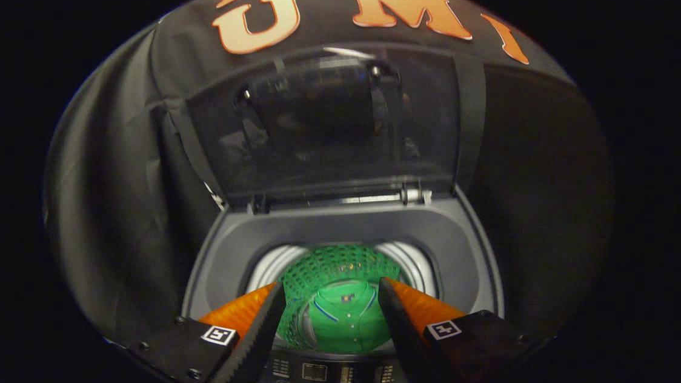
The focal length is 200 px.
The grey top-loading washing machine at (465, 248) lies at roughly 20.0cm from the camera.
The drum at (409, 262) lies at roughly 27.6cm from the camera.
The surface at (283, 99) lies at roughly 20.5cm from the camera.
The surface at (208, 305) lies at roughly 17.0cm from the camera.
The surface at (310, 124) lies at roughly 22.7cm from the camera.
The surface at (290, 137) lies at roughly 23.9cm from the camera.
